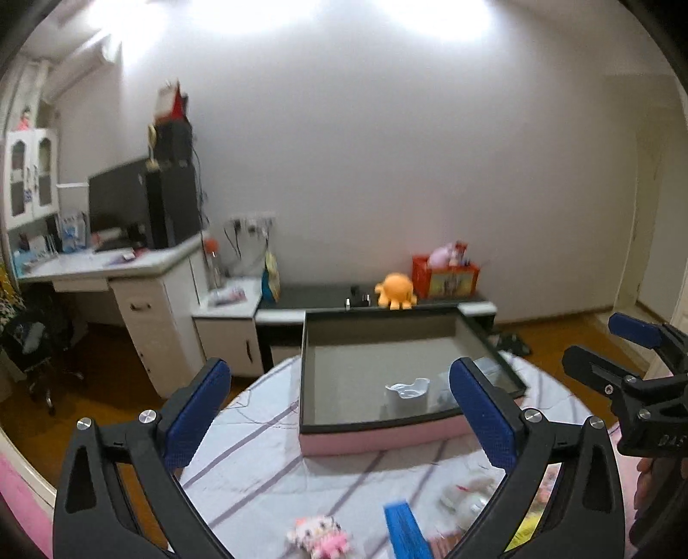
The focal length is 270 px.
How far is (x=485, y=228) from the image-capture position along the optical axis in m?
1.37

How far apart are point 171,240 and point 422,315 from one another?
1.03 metres

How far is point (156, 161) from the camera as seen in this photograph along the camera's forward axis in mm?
853

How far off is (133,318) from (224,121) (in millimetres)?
1019

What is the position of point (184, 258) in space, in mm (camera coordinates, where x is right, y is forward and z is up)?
(-656, 1001, 105)

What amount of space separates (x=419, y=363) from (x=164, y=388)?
4.069 feet

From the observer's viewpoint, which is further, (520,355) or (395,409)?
(520,355)

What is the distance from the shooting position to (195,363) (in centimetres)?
104.1

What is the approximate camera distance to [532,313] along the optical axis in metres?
1.65

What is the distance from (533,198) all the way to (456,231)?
658 millimetres

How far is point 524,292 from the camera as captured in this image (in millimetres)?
1570

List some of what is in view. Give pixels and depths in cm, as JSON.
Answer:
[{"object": "table", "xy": [275, 447], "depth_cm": 25.1}, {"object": "plug", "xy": [406, 391], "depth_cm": 27.6}]

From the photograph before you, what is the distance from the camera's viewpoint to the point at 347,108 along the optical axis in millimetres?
1089

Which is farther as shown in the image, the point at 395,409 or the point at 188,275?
the point at 188,275

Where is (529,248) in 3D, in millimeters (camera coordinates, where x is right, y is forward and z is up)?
(1294, 1439, 235)

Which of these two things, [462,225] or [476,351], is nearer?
[476,351]

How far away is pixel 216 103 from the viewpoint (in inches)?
40.11

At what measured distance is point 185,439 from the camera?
0.06 m
